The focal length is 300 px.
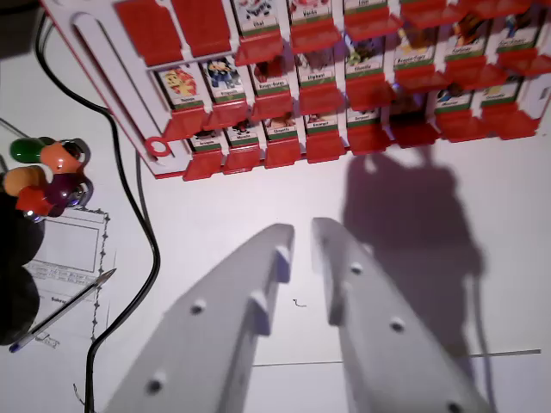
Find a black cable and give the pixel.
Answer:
[135,207]

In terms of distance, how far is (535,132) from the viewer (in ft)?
0.643

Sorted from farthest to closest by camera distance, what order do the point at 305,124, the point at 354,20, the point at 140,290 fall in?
the point at 140,290 > the point at 305,124 > the point at 354,20

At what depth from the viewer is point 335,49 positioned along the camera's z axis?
0.620 ft

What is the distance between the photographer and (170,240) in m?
0.271

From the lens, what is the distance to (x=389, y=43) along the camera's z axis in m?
0.187

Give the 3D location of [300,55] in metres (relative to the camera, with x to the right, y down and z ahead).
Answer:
(0.015, -0.091, 0.193)

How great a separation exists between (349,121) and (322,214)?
0.078m

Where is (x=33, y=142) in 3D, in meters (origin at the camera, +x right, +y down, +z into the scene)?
(-0.216, -0.047, 0.265)

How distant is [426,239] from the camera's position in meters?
0.241

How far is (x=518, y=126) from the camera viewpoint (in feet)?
0.662

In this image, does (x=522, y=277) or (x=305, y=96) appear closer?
(x=305, y=96)

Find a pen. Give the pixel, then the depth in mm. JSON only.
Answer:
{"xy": [65, 310], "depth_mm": 286}

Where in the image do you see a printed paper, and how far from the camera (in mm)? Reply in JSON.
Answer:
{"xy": [68, 258], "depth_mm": 285}

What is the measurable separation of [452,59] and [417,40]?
28 millimetres

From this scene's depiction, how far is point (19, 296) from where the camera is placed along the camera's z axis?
0.290 metres

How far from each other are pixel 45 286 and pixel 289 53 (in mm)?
310

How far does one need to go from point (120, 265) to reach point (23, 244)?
0.330 feet

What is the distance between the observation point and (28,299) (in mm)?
290

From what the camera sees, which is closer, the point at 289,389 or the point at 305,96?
the point at 305,96
